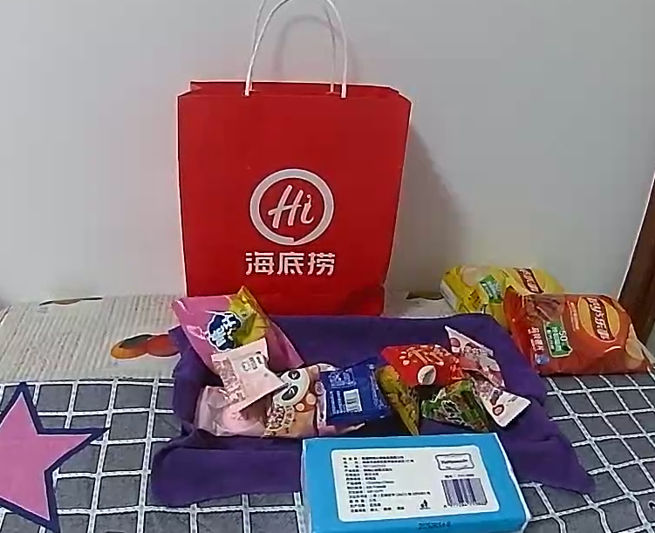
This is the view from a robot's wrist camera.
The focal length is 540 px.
### Report the depth value at the surface at (337,340). Answer in a sentence.
The range from the camera to the surface at (337,340) is 22.8 inches.

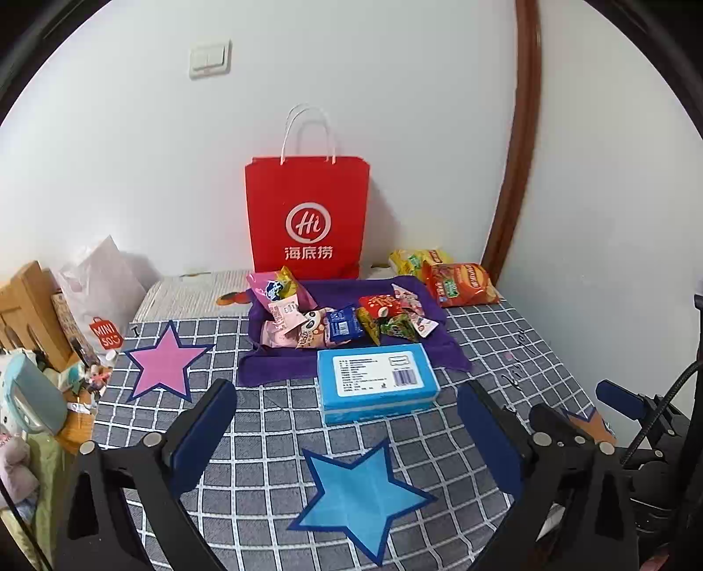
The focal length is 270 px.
### Report the depth value at the surface at (283,319). Answer in a sentence.
The range from the camera to the surface at (283,319) is 17.1 inches.

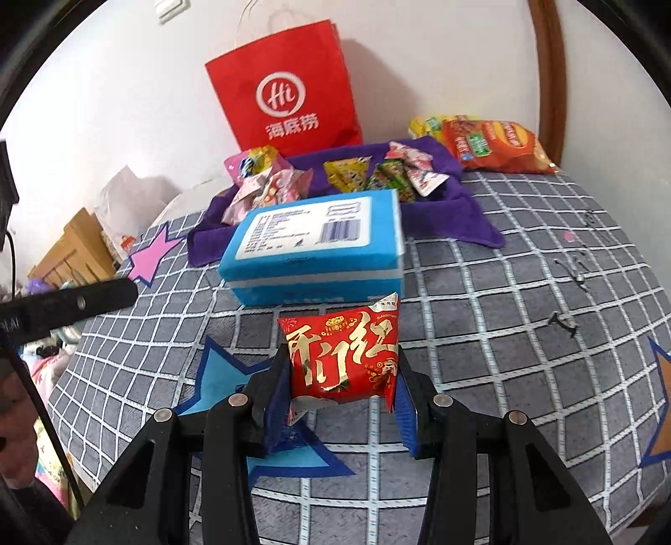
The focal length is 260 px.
### Report the depth value at the surface at (485,260). Answer in a sentence.
The range from the camera to the surface at (485,260) is 8.5 inches.

